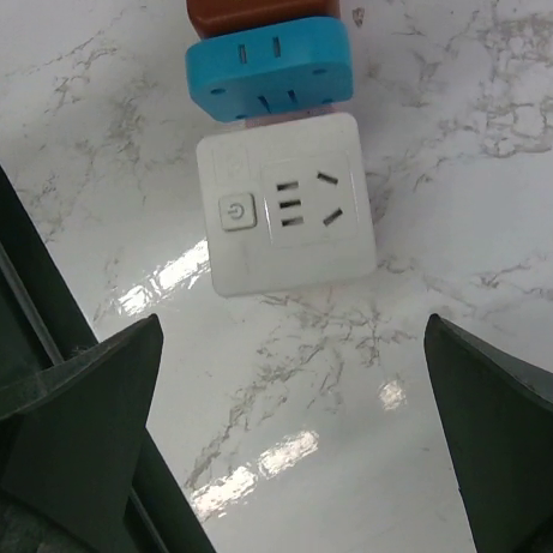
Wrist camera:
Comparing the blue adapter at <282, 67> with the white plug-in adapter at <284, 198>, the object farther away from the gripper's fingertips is the blue adapter.
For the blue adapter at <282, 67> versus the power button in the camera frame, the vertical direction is up.
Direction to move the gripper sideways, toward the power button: left.
